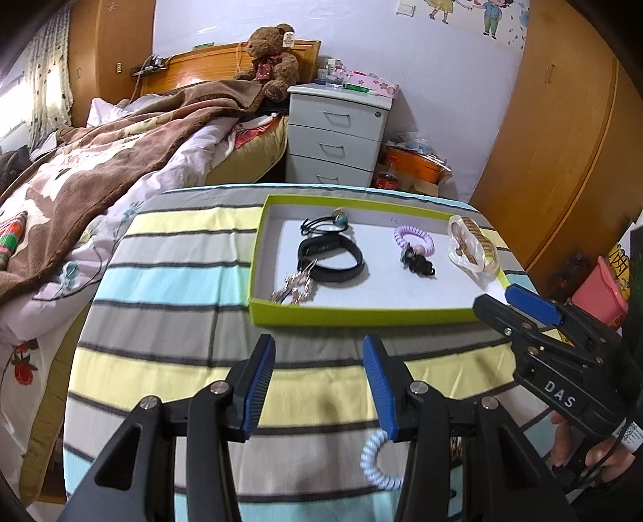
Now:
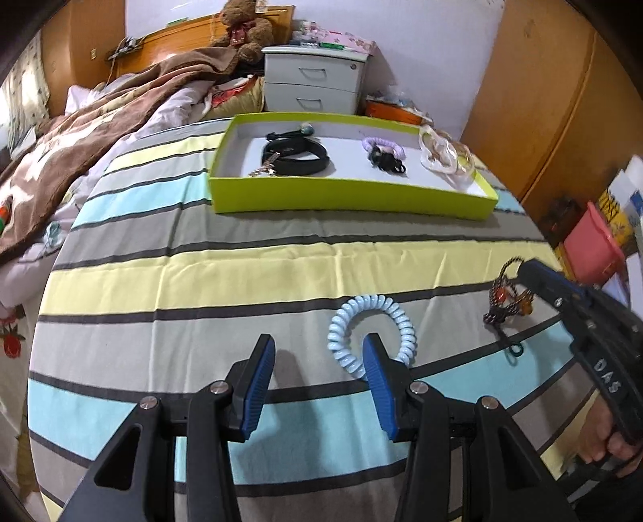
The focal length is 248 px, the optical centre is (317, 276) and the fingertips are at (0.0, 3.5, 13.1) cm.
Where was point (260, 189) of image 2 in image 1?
[300, 313]
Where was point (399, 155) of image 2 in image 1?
[429, 251]
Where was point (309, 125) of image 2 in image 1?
[344, 218]
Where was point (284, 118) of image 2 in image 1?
[317, 201]
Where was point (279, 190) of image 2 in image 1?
[319, 315]
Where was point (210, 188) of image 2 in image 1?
[250, 303]
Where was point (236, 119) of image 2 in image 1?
[268, 200]
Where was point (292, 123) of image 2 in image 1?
[325, 207]
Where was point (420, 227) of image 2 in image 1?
[442, 339]
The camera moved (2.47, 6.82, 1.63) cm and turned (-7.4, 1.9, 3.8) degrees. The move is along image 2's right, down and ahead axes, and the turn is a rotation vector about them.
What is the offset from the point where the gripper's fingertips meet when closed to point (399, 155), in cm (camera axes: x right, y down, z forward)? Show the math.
Match in image 1: (429, 251)
Lens distortion: too large to triangulate
Estimated depth ≈ 25.7 cm
Right of the camera ≈ 9.7 cm
Down from the camera ≈ -14.3 cm
Offset = (right, down, depth) - fingertips = (9.7, -14.3, 25.7) - (0.0, 3.5, 13.1) = (9.7, -17.8, 12.6) cm
Between the fingers? no
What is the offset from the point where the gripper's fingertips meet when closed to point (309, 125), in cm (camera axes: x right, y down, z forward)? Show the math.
Match in image 1: (344, 218)
Lens distortion: too large to triangulate
Estimated depth ≈ 24.8 cm
Right of the camera ≈ -0.9 cm
Down from the camera ≈ -17.5 cm
Offset = (right, down, depth) - fingertips = (-0.9, -17.5, 24.8) - (0.0, 3.5, 13.1) = (-0.9, -21.0, 11.7) cm
Between the fingers? no
